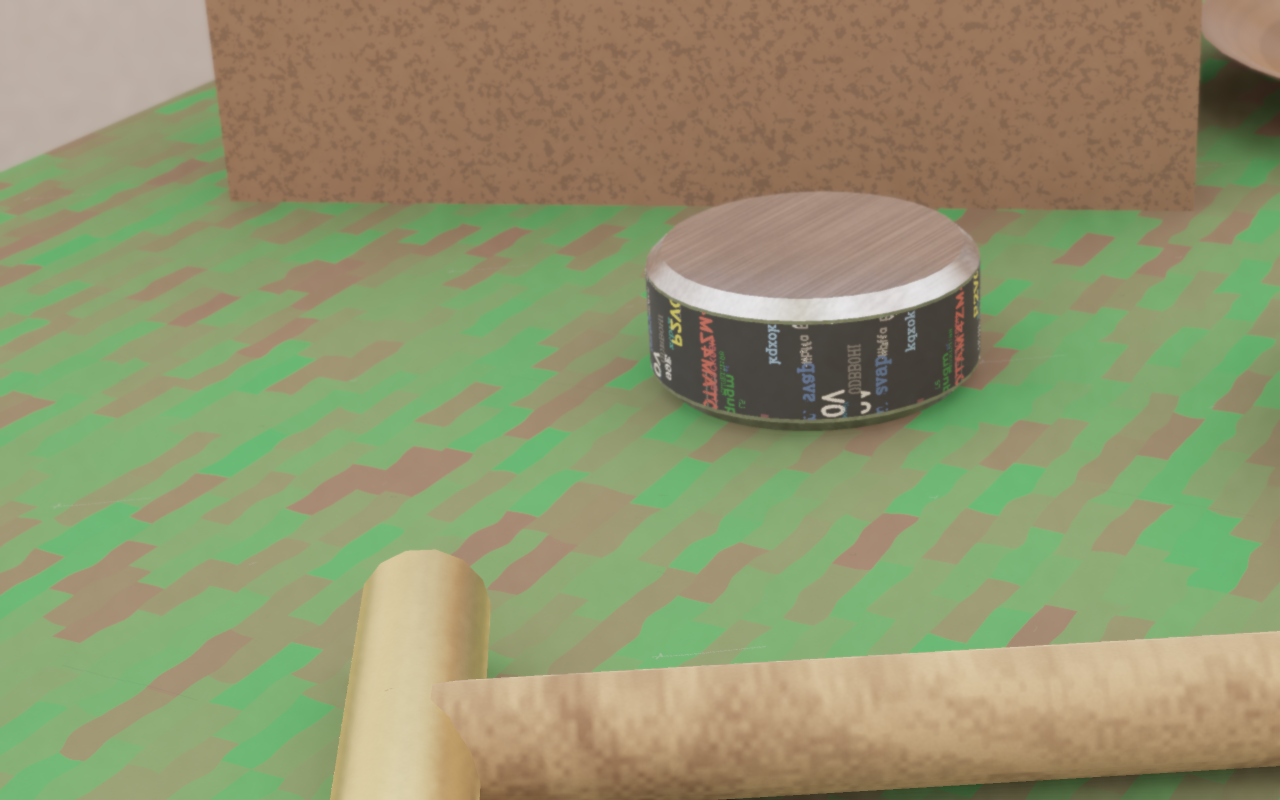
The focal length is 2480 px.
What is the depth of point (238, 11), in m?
0.764
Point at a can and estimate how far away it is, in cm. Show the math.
Pixel: (814, 310)
Edges: (647, 311), (980, 311)
Span in pixels = 980 − 647 = 333 px
True span ≈ 8.3 cm
Depth = focal length × true span ÷ span in pixels = 2480 × 8.3 ÷ 333 = 61.8 cm
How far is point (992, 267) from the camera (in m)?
0.703
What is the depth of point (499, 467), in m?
0.601
